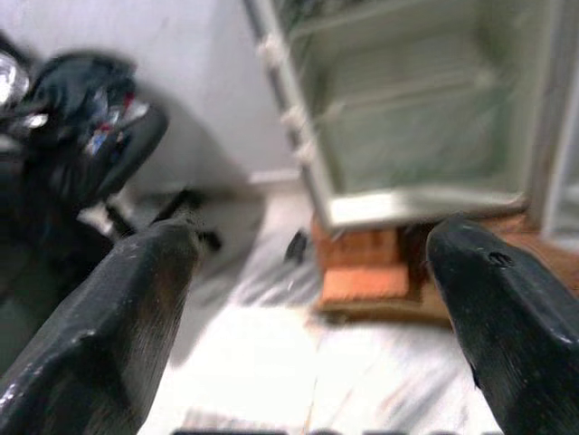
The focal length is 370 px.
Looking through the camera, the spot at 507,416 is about 7.0 centimeters away.
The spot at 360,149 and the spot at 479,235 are 73.8 centimeters apart.
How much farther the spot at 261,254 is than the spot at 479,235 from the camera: 106.4 centimeters.
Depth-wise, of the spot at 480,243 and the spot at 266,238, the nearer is the spot at 480,243.
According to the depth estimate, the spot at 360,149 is 79.9 centimeters from the camera.
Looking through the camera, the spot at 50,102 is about 87.7 centimeters away.
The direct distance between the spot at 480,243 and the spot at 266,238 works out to 112.3 centimeters.
